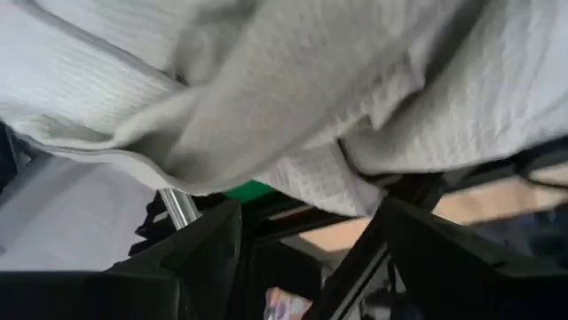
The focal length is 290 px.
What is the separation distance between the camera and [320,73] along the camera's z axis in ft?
0.421

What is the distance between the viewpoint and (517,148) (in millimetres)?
171

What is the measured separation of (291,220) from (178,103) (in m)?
0.220

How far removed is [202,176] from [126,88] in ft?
0.241

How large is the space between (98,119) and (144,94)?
45mm

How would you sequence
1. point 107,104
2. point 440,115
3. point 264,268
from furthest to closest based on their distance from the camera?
point 264,268 → point 107,104 → point 440,115

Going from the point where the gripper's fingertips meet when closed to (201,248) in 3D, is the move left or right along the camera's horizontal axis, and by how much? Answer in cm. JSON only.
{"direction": "left", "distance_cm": 3.1}

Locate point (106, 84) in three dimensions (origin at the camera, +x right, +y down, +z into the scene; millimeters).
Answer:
(-115, -49, 183)

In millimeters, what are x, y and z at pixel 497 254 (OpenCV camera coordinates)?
(48, 21, 65)

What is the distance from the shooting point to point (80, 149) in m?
0.206

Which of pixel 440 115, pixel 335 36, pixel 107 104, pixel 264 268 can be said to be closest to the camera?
pixel 335 36

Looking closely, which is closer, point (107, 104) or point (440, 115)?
point (440, 115)

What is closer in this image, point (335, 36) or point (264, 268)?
point (335, 36)

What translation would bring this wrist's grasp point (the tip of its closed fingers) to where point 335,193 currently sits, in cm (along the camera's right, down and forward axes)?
(2.3, 0.3, 8.7)

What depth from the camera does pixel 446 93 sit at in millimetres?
136

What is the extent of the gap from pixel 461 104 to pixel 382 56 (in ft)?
0.159

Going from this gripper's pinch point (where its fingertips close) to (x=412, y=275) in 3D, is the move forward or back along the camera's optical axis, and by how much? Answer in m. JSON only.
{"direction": "back", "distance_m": 0.022}

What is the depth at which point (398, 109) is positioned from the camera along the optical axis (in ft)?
0.524

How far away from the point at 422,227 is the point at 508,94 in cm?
9.8

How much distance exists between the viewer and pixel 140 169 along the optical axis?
20.3 cm

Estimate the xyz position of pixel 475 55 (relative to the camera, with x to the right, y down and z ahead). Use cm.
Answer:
(8.1, -4.5, 12.3)

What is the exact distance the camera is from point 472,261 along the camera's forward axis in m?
0.063

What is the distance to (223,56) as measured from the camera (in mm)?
158

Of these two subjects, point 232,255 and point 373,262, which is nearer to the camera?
point 232,255

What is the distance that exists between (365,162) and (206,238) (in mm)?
145

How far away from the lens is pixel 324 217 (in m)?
0.339

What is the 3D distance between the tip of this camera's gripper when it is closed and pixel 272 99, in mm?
63
